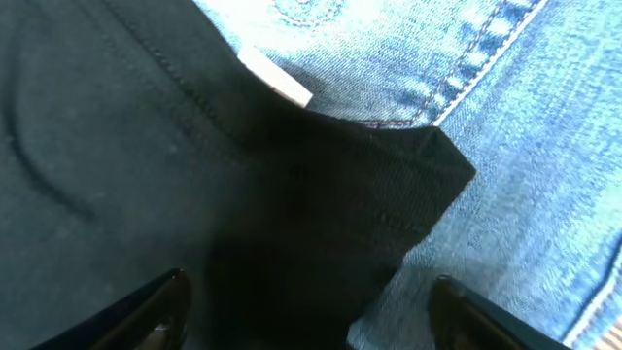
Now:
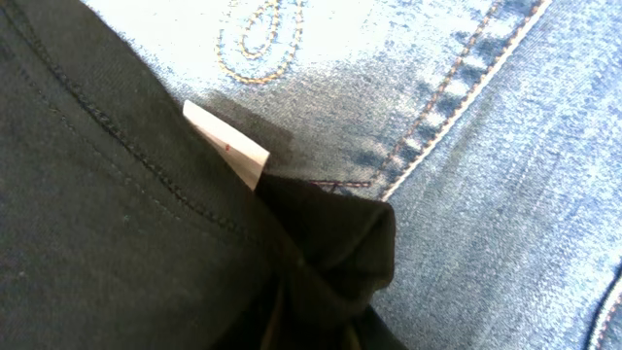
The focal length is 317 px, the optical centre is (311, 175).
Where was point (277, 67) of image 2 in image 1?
[327, 10]
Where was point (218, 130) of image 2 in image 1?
[271, 71]
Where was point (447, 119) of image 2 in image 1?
[489, 57]
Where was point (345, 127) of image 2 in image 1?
[390, 67]
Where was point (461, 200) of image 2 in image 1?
[500, 134]
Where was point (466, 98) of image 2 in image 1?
[508, 37]
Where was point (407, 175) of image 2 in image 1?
[448, 113]
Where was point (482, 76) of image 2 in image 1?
[526, 14]
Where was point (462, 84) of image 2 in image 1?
[506, 22]
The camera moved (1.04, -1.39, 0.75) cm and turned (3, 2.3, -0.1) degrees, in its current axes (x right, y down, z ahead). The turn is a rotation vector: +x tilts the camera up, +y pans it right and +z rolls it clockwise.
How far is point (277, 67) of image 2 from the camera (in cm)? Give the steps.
In image 1: (327, 10)
Lens distortion: small
Without the rotation = (327, 10) rotated by (-3, -2.3, 0.1) degrees = (314, 31)
Parallax in x = 314 - 277 = 37 px
Pixels from centre = 314 - 311 = 3 px
Depth = (focal length * move right - pixels from centre * move ahead) / parallax = (317 * 1.04 - 3 * 0.75) / 37 = (329.68 - 2.25) / 37 = 327.43 / 37 = 8.8 cm
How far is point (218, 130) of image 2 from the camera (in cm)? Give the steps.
In image 1: (271, 71)
Lens distortion: small
Without the rotation = (271, 71) rotated by (-3, -2.3, 0.1) degrees = (259, 88)
Parallax in y = 88 - 130 = -42 px
Pixels from centre = 88 - 175 = -87 px
Depth = (focal length * move down - pixels from centre * move ahead) / parallax = (317 * (-1.39) - (-87) * 0.75) / (-42) = (-440.63 - (-65.25)) / (-42) = -375.38 / (-42) = 8.9 cm
